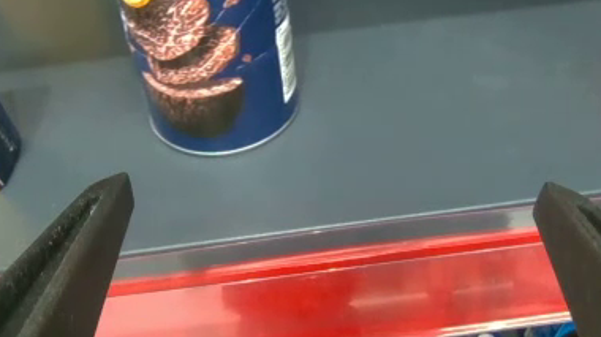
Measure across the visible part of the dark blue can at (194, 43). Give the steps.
Actual span ≈ 6.0 cm
Edge pixels: (130, 46), (291, 39)
Span in the image = √((291 − 130)² + (46 − 39)²) = 161 px
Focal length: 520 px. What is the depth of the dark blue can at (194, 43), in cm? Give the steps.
Distance from the camera = focal length × actual span ÷ span in the image = 520 × 6.0 ÷ 161 = 19.4 cm
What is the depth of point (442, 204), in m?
0.189
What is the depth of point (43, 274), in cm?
9.4
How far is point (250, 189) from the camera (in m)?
0.202
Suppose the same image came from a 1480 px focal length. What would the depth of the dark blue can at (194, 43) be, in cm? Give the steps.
Distance from the camera = focal length × actual span ÷ span in the image = 1480 × 6.0 ÷ 161 = 55.2 cm
